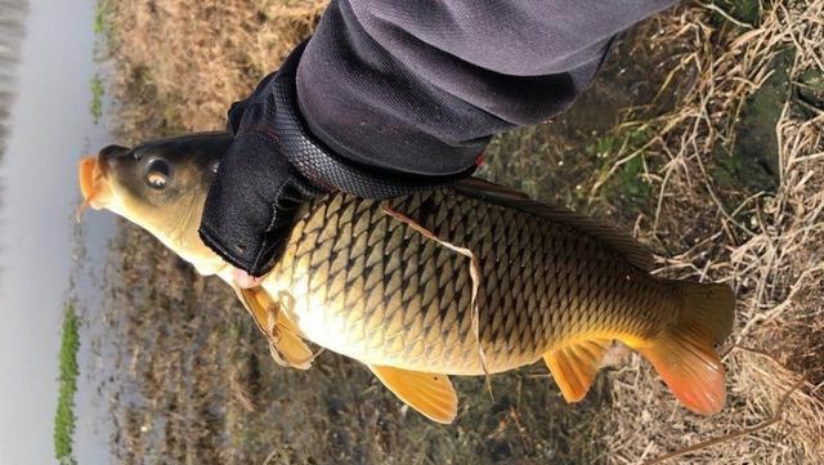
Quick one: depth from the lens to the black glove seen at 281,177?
83.3 centimetres
